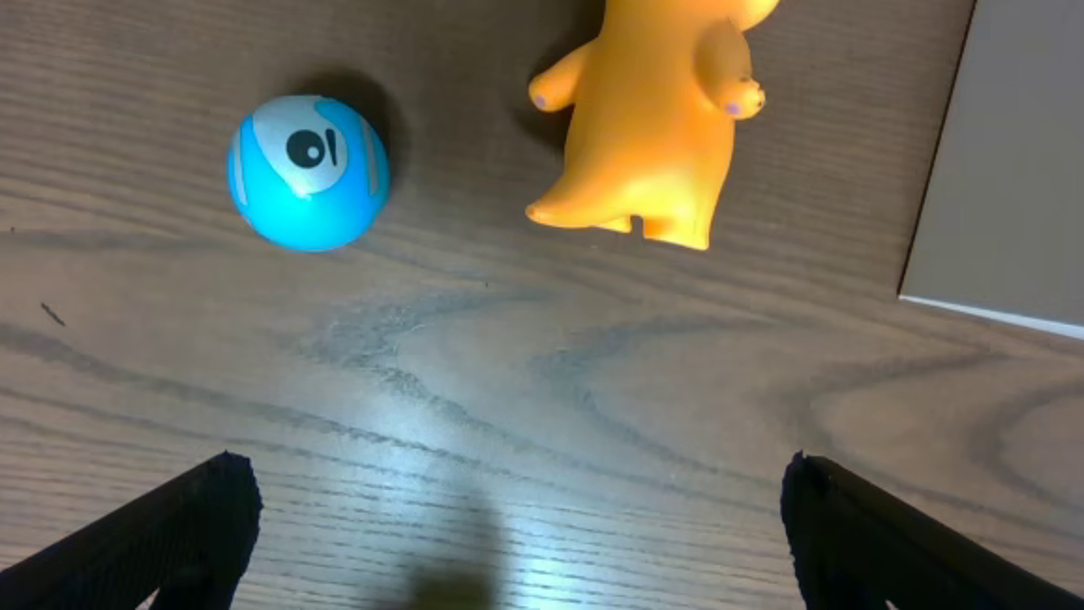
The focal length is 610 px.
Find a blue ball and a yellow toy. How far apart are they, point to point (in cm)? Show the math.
Blue ball: pixel (308, 162), depth ≈ 20.7 cm
Yellow toy: pixel (657, 83), depth ≈ 20.9 cm
Gap in the image plane ≈ 12.2 cm
Depth gap = 20.9 - 20.7 = 0.2 cm
Distance = sqrt(gap in the image plane^2 + depth gap^2) = sqrt(12.2^2 + 0.2^2) = 12.2 cm
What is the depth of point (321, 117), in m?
0.211
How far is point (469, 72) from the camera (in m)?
0.265
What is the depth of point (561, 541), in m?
0.284
